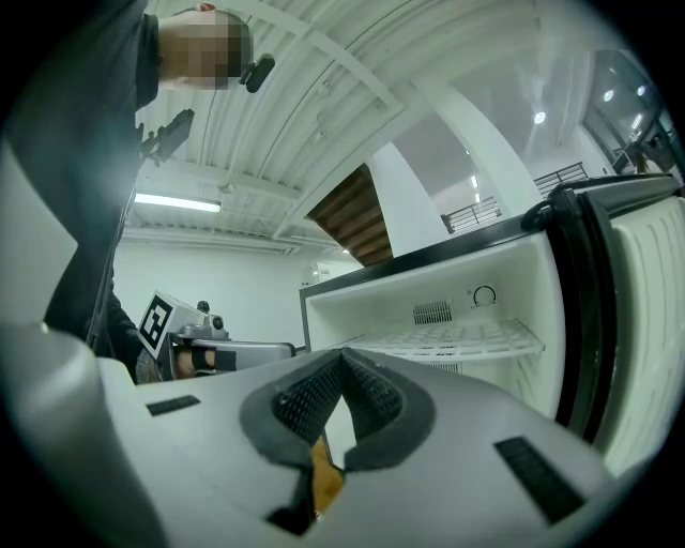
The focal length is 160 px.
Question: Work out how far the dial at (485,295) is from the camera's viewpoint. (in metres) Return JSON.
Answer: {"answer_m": 0.273}

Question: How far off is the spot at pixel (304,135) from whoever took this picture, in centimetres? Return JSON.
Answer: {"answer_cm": 143.0}

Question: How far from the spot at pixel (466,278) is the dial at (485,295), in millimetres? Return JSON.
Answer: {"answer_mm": 55}

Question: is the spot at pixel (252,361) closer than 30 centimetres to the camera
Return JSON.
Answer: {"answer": true}

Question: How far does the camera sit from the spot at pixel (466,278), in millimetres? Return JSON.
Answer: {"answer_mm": 302}

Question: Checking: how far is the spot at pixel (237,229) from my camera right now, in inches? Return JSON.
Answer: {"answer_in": 112.5}

